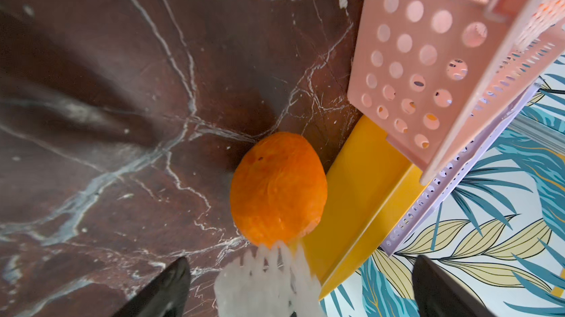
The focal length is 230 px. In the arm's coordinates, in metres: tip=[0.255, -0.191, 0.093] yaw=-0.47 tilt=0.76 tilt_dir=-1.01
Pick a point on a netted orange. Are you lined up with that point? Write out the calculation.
Netted orange: at (280, 187)
Spot straight below the gripper: (252, 196)
Offset right in the image ≈ 0.013 m
Offset up in the image ≈ 0.003 m
Image right, in the arm's axes = (cos(yaw), sin(yaw)) = (cos(-0.47), sin(-0.47)) = (0.892, -0.453)
Image up, in the arm's axes = (-sin(yaw), cos(yaw)) = (0.453, 0.892)
Move = offset right × image right + offset up × image up = 0.013 × (0.892, -0.453) + 0.003 × (0.453, 0.892) = (0.013, -0.003) m
New position = tip + move = (0.255, -0.191) + (0.013, -0.003) = (0.268, -0.194) m
Length of the move = √(0.013² + (-0.003)²) = 0.013 m
Lined up (within 0.02 m)? 0.013 < 0.02, so yes
